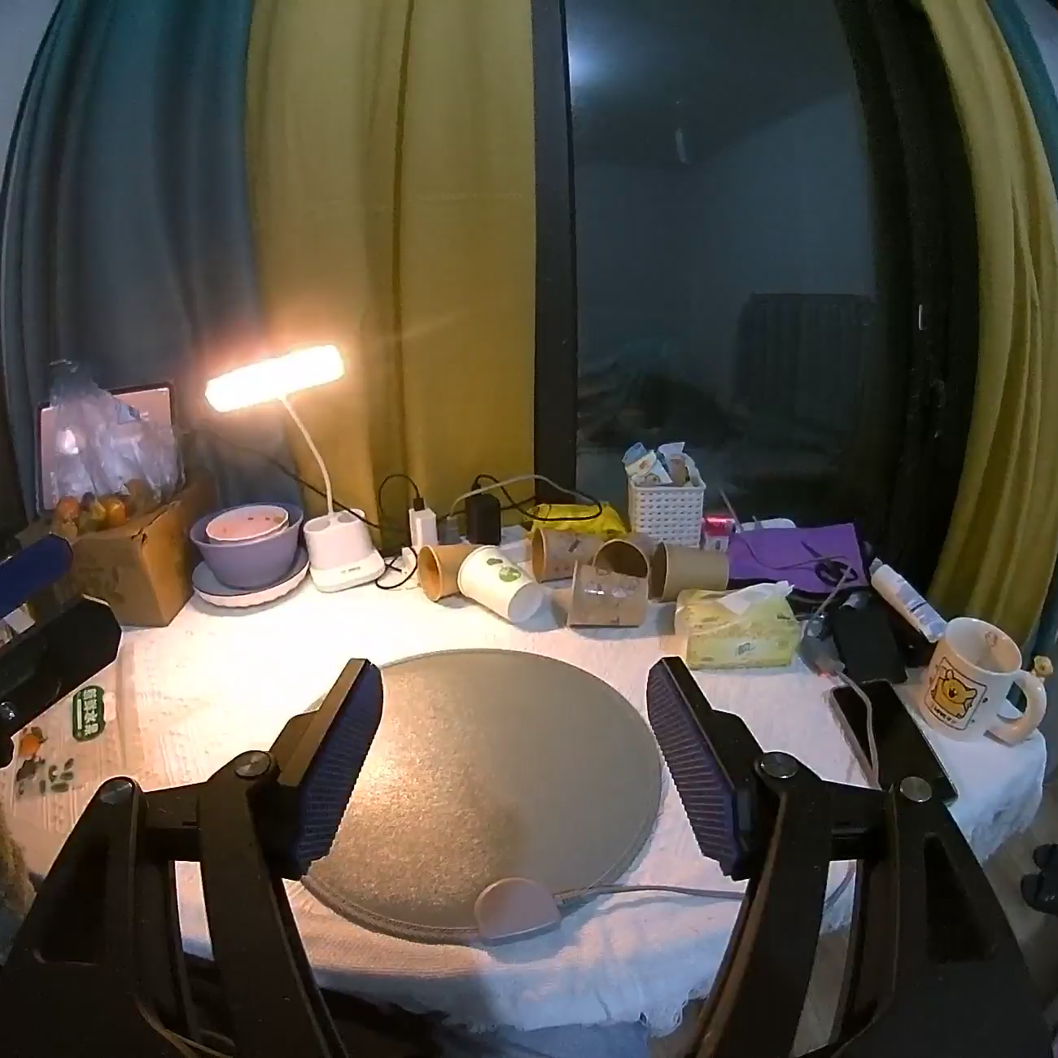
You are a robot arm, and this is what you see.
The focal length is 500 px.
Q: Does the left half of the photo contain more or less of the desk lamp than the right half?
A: more
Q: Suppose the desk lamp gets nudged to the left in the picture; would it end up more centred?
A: no
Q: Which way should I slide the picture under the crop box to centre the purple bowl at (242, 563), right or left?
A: right
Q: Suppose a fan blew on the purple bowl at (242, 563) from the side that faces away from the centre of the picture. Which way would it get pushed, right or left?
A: right
